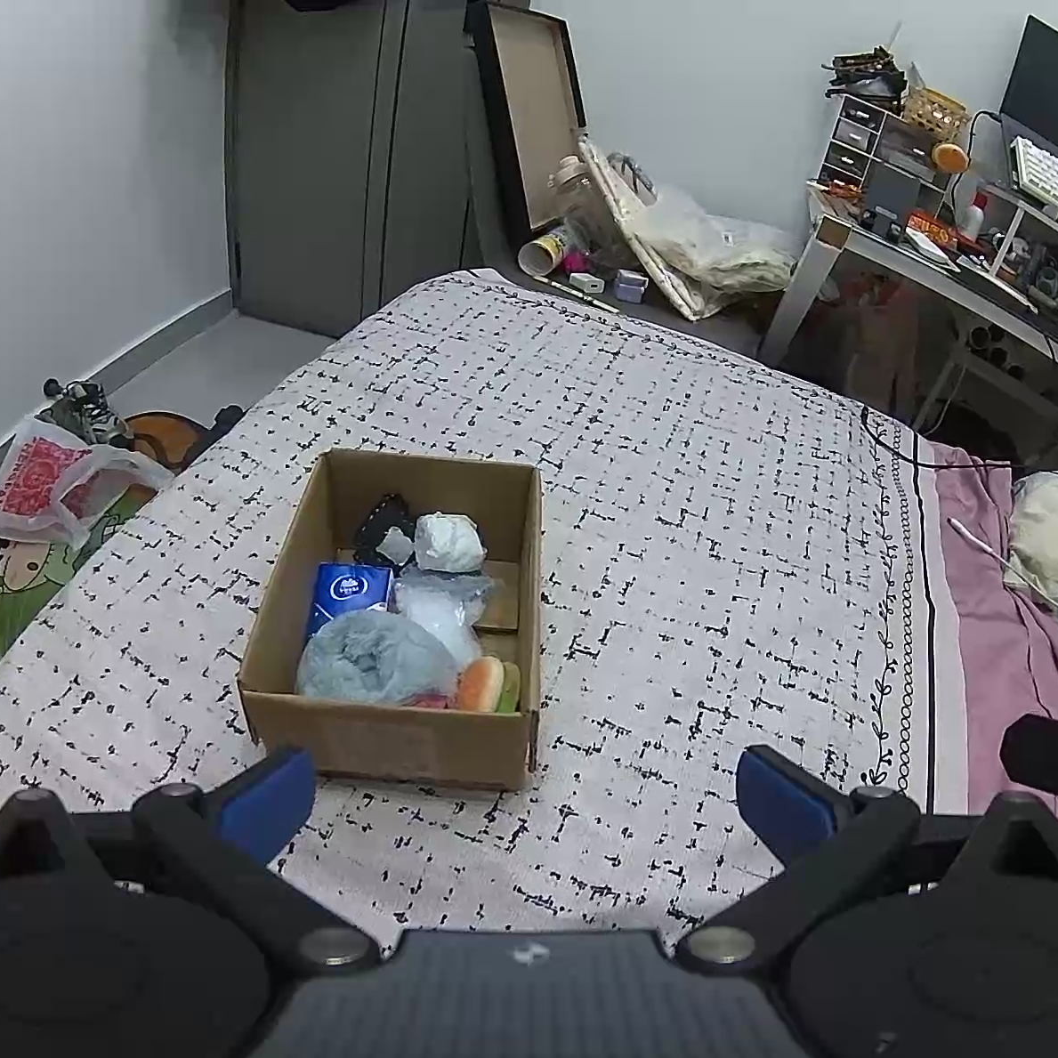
If the blue tissue pack were knocked straight sideways toward the closer of the photo's left and right edges, which edge would it head for, left or right? -> left
If this photo were printed mirror-reversed across a two-page spread, which page would the blue tissue pack be on, right or left? -> right
